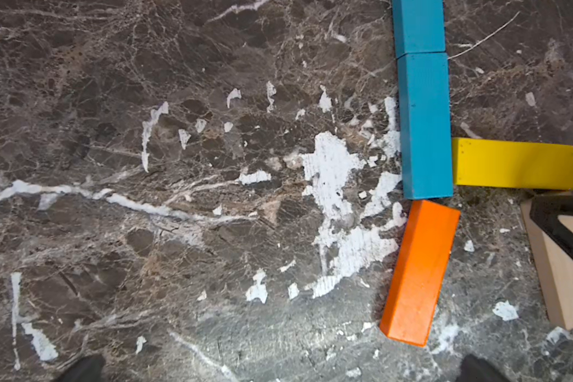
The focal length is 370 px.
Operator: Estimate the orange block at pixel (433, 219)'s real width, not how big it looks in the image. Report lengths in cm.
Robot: roughly 3.3 centimeters
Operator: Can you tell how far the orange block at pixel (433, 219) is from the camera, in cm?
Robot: It's about 24.9 centimeters away.
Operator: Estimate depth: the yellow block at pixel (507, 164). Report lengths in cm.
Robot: The camera is 25.2 centimeters from the yellow block at pixel (507, 164).
